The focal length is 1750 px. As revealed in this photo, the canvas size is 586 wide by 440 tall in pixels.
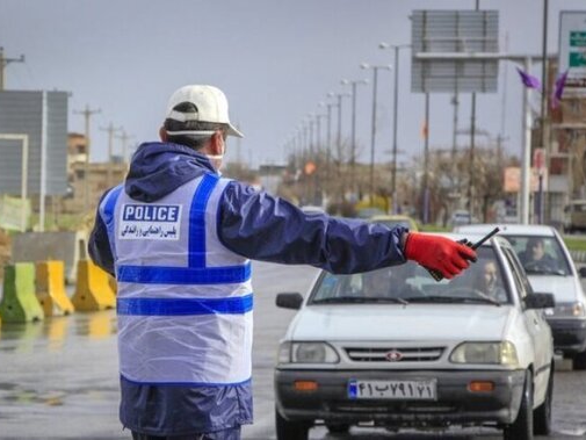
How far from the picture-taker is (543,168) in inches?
2132

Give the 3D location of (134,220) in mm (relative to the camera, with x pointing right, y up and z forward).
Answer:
(-524, 0, 5752)

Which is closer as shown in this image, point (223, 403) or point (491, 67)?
point (223, 403)

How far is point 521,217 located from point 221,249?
46438 mm

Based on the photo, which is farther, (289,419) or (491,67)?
(491,67)

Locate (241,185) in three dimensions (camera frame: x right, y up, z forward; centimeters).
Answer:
(-17, 11, 564)

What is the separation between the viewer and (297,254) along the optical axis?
5.53 metres

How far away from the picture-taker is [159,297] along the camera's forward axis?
223 inches

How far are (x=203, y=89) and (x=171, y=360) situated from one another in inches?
36.4

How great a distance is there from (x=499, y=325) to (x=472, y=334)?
31 cm

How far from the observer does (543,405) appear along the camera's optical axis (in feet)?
40.7

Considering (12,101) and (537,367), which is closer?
(537,367)

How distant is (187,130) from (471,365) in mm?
5527

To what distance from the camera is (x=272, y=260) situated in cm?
552

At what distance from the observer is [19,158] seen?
5163cm

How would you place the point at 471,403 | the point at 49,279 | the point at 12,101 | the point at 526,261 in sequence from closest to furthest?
the point at 471,403, the point at 526,261, the point at 49,279, the point at 12,101

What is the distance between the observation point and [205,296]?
562 centimetres

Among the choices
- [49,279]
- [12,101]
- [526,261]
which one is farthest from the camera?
[12,101]

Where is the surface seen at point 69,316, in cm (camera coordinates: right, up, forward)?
(-348, -150, 2707)

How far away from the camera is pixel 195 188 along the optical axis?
18.6ft

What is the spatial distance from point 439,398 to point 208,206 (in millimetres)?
5541

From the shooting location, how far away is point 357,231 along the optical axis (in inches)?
218

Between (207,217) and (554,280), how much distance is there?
43.6 ft
